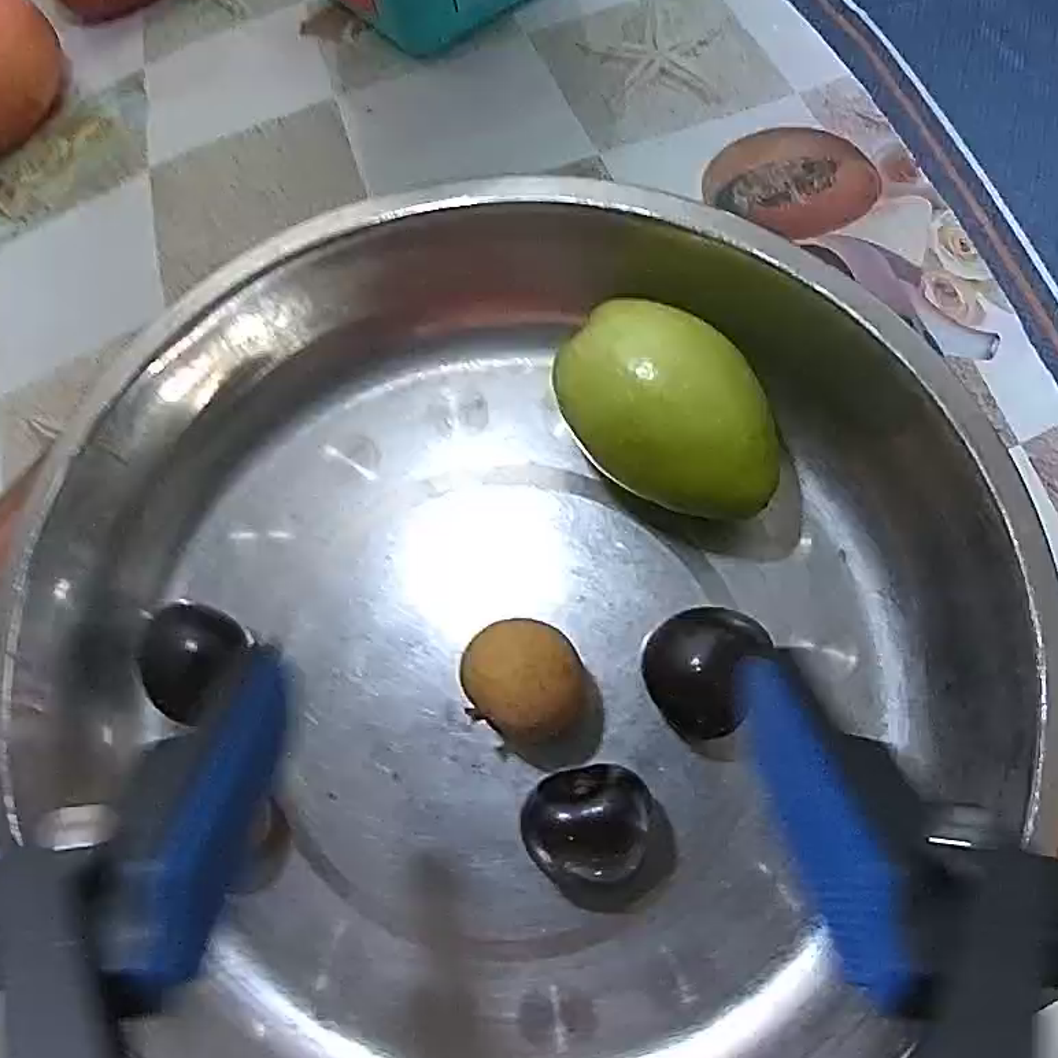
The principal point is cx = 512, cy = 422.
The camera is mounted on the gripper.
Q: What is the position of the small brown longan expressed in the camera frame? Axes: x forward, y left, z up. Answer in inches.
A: 6.3, -0.1, -1.7
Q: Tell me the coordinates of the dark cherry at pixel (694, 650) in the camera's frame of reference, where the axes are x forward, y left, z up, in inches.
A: 6.3, -1.4, -1.6
